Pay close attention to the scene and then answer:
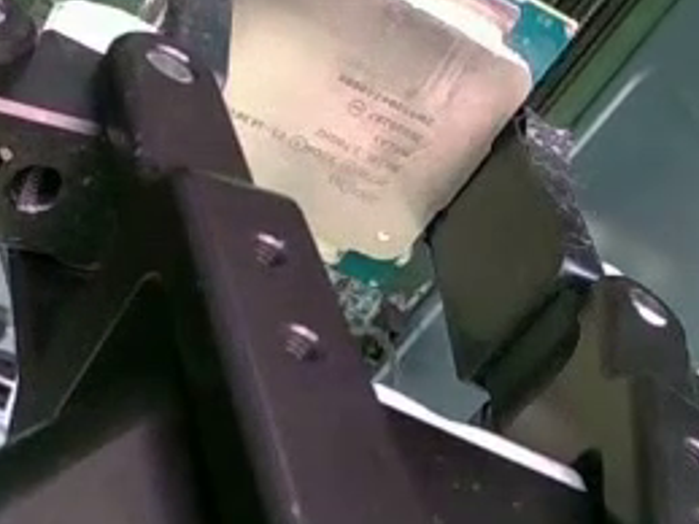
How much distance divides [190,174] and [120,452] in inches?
1.06

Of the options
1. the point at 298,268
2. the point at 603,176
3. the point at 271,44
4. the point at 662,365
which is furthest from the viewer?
the point at 603,176

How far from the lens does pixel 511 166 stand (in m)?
0.148

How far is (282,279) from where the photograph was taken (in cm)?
8.3

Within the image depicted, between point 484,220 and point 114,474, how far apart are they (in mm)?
89

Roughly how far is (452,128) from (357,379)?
0.077 meters

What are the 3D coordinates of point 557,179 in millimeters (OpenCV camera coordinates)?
(27, -11, 145)

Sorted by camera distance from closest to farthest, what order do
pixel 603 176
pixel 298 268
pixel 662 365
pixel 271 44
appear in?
pixel 298 268 < pixel 662 365 < pixel 271 44 < pixel 603 176

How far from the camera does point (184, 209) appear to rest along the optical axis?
85 millimetres

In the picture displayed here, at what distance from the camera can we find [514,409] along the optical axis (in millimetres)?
126

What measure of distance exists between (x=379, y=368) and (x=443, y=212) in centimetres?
18.8

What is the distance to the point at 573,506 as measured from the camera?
9.3 cm

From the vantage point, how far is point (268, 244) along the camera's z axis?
0.087 m

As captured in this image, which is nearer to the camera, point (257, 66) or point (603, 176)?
point (257, 66)

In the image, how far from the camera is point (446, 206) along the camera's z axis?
6.25 inches

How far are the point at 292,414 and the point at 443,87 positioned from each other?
0.083m

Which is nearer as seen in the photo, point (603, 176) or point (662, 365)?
point (662, 365)

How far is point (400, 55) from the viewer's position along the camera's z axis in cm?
14.2

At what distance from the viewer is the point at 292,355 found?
0.252ft

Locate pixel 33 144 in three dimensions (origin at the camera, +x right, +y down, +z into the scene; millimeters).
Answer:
(-30, -11, 98)

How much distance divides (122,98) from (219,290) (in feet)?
0.098

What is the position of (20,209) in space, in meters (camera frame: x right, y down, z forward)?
(-0.032, -0.005, 0.102)
